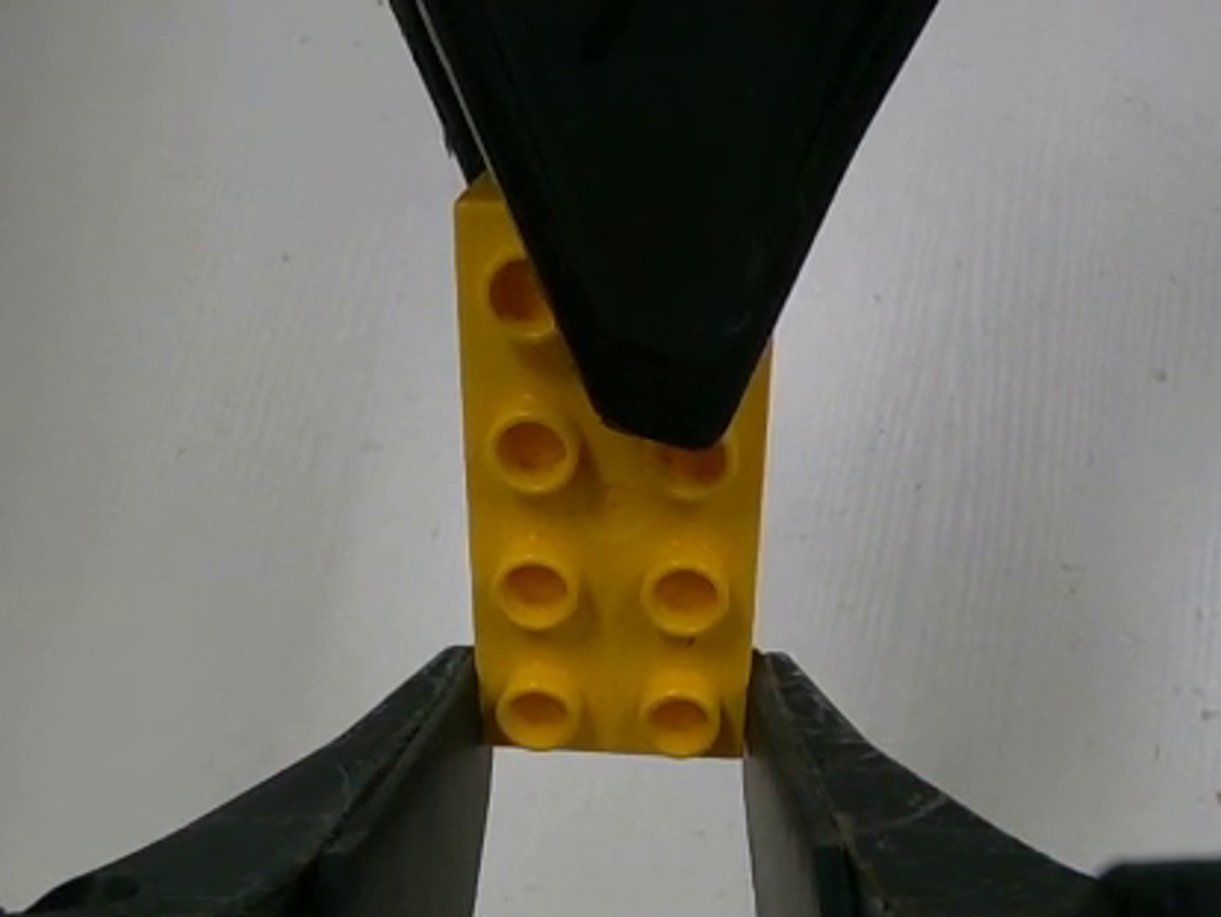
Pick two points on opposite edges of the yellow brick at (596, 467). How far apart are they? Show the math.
Real size ≈ 3.2 cm
Opposite edges: (467, 467), (762, 467)
Size in pixels = 762 - 467 = 295 px
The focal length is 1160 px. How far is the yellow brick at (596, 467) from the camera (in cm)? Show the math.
Depth = focal length × real size / size in pixels = 1160 × 3.2 / 295 = 12.6 cm
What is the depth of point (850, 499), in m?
0.364
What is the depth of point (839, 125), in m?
0.096
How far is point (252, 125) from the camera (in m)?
0.418
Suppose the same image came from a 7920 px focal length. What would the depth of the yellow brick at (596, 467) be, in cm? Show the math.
Depth = focal length × real size / size in pixels = 7920 × 3.2 / 295 = 85.9 cm
